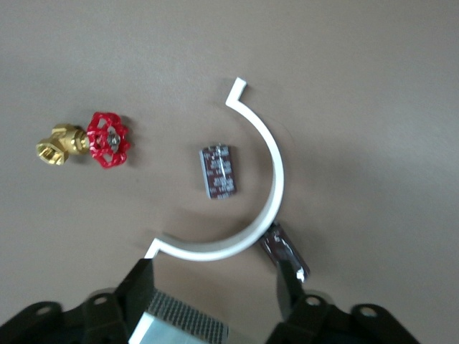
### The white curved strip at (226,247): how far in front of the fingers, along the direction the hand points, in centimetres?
11.0 centimetres

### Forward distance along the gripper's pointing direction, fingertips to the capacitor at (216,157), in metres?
0.101 metres

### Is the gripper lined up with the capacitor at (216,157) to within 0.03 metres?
no

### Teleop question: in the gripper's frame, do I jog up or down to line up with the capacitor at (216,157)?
up

